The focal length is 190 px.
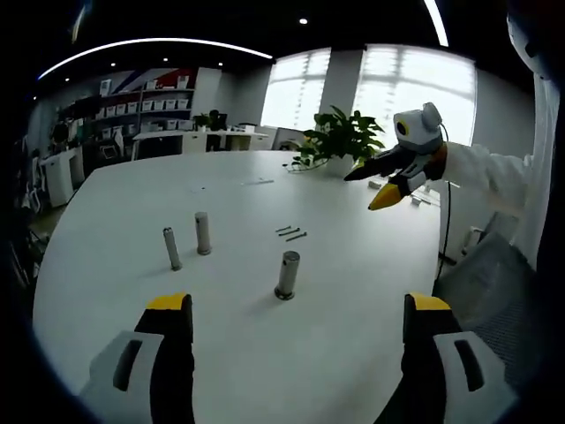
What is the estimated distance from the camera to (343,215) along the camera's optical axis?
1.651 ft

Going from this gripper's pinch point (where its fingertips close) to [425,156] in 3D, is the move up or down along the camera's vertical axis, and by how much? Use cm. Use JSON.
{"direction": "up", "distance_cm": 14.9}

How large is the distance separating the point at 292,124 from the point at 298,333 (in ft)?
12.360

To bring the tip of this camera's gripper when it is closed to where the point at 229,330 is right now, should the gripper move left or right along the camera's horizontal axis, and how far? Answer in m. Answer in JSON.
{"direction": "left", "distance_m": 0.075}

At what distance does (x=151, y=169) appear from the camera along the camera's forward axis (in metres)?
0.588

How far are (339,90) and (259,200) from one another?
284.5 centimetres

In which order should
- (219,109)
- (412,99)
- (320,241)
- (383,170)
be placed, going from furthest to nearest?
(219,109) → (412,99) → (320,241) → (383,170)

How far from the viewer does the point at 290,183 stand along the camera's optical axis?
2.200 feet

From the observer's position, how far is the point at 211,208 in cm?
39.7

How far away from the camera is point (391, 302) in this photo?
238 mm

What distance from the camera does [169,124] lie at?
11.711 feet

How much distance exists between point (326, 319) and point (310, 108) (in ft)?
11.585

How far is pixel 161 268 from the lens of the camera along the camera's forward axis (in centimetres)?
21.3

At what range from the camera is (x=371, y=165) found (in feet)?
0.913

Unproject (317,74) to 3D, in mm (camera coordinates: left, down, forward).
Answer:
(-422, -2611, 2718)

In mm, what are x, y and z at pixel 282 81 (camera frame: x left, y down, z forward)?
(277, -2974, 3365)

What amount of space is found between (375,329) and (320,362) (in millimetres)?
89

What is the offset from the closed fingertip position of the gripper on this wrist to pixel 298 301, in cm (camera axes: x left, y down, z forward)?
(-0.2, 5.2, 10.8)

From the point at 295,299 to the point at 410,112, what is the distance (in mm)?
323

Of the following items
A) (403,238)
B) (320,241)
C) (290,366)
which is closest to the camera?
(290,366)

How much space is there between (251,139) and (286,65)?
2066 millimetres

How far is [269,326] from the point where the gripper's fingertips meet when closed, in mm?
100

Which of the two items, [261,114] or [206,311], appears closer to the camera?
[206,311]

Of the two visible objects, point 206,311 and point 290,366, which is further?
point 206,311

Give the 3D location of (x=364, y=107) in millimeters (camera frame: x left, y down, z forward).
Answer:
(-1019, -1589, 2269)

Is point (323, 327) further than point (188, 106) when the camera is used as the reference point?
No

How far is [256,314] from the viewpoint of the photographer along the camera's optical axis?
0.196 metres
